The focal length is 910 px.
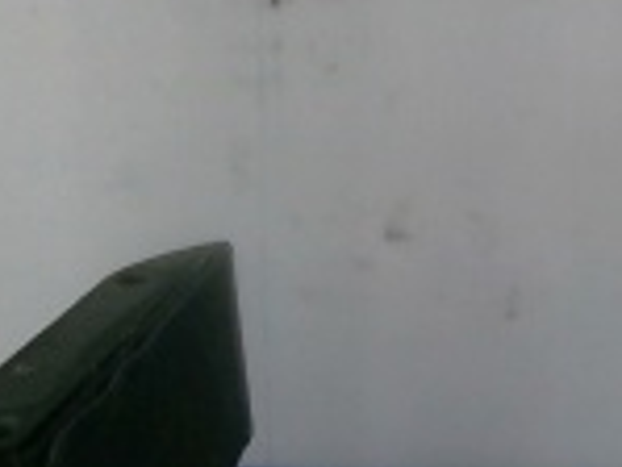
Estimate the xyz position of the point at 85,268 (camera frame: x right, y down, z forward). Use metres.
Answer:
(-0.067, 0.011, 0.303)

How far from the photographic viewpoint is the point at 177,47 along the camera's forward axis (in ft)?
0.919

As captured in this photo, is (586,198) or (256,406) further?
(256,406)

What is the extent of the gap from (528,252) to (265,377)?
92mm

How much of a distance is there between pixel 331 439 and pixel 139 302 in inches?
8.45

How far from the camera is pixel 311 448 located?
0.970 feet

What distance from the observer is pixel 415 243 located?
10.74 inches

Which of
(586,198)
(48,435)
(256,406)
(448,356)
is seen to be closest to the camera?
(48,435)

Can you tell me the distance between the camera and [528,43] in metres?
0.252

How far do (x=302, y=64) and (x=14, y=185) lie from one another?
0.098 metres

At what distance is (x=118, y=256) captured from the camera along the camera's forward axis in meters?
0.299

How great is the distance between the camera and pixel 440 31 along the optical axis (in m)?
0.258

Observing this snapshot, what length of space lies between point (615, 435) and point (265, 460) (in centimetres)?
11.2

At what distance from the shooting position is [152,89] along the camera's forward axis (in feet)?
0.935

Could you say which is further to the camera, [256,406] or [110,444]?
[256,406]

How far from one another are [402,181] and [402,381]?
2.47 inches

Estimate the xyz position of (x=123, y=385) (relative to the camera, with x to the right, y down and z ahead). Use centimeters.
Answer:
(-1.4, 1.2, 7.7)

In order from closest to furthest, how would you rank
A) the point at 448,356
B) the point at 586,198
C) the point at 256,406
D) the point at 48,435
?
the point at 48,435, the point at 586,198, the point at 448,356, the point at 256,406

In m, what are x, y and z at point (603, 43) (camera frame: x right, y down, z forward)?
(0.082, -0.054, 0.246)

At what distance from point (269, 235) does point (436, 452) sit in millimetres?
85

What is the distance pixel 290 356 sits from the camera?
29.1cm

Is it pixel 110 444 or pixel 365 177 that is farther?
pixel 365 177

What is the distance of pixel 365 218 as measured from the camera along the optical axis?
10.84 inches
